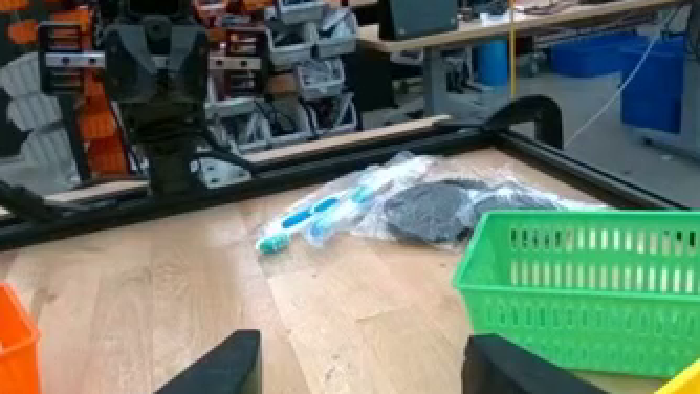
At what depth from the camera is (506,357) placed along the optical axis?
9.5 centimetres

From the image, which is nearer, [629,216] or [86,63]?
[629,216]

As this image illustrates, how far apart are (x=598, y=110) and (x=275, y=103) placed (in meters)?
1.894

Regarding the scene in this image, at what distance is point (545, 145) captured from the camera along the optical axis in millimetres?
735

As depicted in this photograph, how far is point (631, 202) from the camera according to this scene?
577 mm

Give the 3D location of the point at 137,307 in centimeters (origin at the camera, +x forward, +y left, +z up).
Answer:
(53.0, 17.1, -8.8)

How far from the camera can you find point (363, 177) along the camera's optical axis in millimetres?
701

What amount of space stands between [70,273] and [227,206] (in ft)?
0.601

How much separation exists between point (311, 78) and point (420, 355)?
6.924ft

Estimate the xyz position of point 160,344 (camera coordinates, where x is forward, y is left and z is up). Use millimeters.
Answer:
(468, 135, -105)

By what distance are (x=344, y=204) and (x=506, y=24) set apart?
1.980 metres

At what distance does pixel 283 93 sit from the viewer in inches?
97.73

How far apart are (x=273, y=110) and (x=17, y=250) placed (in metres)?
1.867

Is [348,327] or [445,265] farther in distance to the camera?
[445,265]

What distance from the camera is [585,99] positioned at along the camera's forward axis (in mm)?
3798

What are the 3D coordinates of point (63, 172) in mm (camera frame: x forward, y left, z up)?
(2787, 1206, 102)

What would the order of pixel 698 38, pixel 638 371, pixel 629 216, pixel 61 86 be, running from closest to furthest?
pixel 638 371, pixel 629 216, pixel 61 86, pixel 698 38

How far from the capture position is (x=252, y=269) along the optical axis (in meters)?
0.569

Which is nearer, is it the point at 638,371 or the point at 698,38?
the point at 638,371

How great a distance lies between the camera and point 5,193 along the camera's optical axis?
67.9cm

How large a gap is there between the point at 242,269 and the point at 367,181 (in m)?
0.174

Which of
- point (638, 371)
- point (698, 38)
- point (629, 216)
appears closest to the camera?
point (638, 371)

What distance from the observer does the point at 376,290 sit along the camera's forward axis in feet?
1.673
